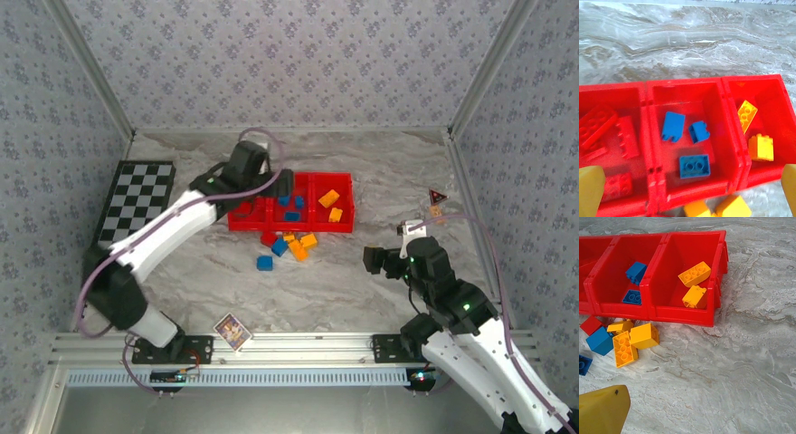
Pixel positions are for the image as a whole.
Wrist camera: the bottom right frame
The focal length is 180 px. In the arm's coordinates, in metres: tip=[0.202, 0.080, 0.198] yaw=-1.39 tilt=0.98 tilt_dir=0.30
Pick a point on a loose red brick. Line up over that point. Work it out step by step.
Loose red brick: at (590, 325)
Where the gripper would land: (739, 414)
Error right in the picture ≈ -0.268 m
Error up in the picture ≈ 0.158 m
Picture right, in the arm's axes = (cos(yaw), sin(yaw)) = (cos(-1.39), sin(-1.39)) = (0.180, -0.984)
Picture up, in the arm's axes = (-sin(yaw), cos(yaw)) = (0.984, 0.180)
Move = error right * picture right + error up * picture up = -0.268 * (0.180, -0.984) + 0.158 * (0.984, 0.180) = (0.107, 0.292) m
Target = tip + move = (0.202, 0.080) + (0.107, 0.292) = (0.309, 0.372) m
Distance to move = sqrt(0.107^2 + 0.292^2) = 0.311 m
Lined up before the move (within 0.02 m)? 0.311 >= 0.02, so no
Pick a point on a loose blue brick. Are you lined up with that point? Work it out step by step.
Loose blue brick: at (600, 341)
Where the gripper would land: (739, 414)
Error right in the picture ≈ -0.237 m
Error up in the picture ≈ 0.123 m
Picture right, in the arm's axes = (cos(yaw), sin(yaw)) = (cos(-1.39), sin(-1.39)) = (0.180, -0.984)
Picture up, in the arm's axes = (-sin(yaw), cos(yaw)) = (0.984, 0.180)
Move = error right * picture right + error up * picture up = -0.237 * (0.180, -0.984) + 0.123 * (0.984, 0.180) = (0.078, 0.255) m
Target = tip + move = (0.202, 0.080) + (0.078, 0.255) = (0.280, 0.335) m
Distance to move = sqrt(0.078^2 + 0.255^2) = 0.267 m
Lined up (within 0.02 m)? 0.267 >= 0.02, so no
